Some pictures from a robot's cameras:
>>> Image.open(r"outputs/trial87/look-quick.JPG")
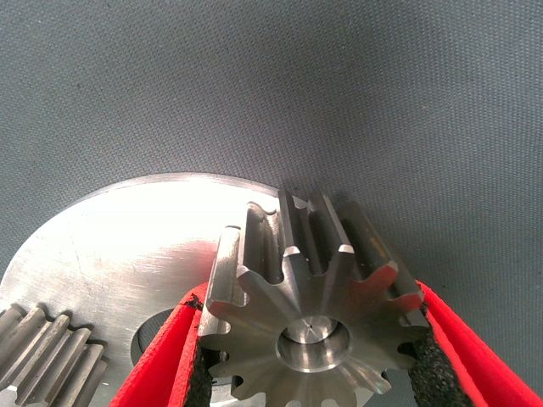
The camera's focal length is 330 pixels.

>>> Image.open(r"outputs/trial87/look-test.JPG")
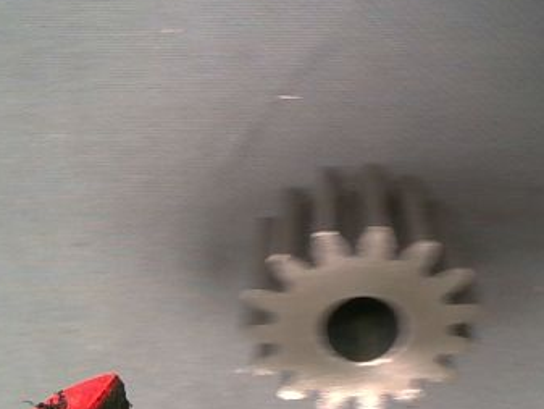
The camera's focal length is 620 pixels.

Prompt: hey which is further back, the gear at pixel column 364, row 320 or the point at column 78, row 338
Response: The point at column 78, row 338.

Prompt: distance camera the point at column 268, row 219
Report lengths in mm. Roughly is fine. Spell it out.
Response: One hundred twenty-eight millimetres.

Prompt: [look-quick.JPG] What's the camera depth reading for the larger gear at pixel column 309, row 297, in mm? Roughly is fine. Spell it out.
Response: Sixty-six millimetres.

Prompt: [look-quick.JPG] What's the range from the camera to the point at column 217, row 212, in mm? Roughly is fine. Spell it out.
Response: Ninety-three millimetres.

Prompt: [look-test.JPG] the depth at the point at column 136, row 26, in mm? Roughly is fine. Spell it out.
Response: One hundred fourteen millimetres.

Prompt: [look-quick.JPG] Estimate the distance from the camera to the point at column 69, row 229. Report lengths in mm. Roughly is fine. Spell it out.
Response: Ninety-three millimetres.

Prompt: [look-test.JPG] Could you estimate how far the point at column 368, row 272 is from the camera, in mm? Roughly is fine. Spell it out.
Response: One hundred four millimetres.

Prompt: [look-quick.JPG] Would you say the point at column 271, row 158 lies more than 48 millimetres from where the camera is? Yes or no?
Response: Yes.

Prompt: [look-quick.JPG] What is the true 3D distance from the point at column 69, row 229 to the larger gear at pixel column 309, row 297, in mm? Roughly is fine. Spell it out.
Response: Seventy-two millimetres.

